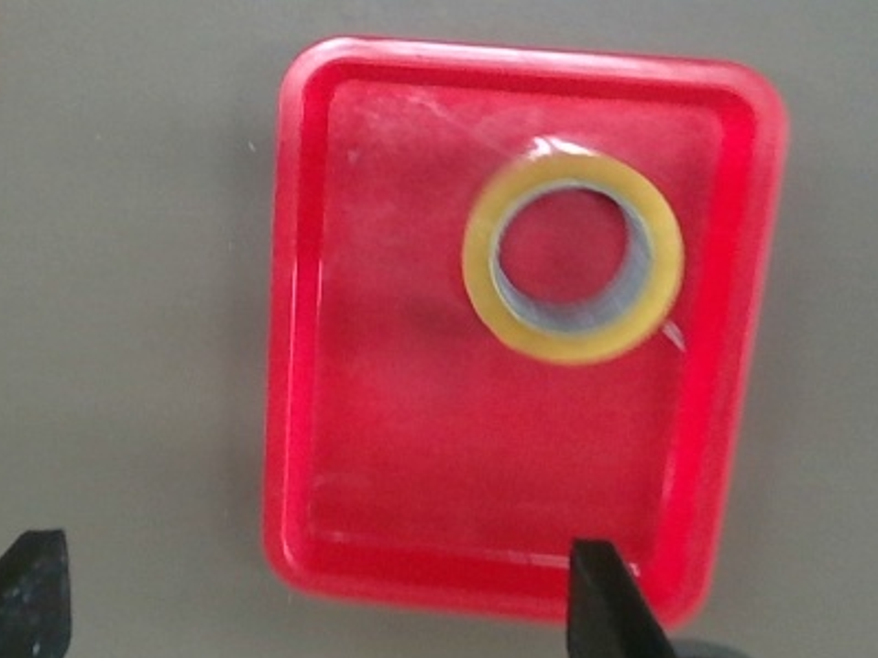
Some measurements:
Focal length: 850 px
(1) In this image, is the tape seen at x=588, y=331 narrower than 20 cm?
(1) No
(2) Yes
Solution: (2)
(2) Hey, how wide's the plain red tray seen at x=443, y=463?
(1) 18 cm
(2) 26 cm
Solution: (2)
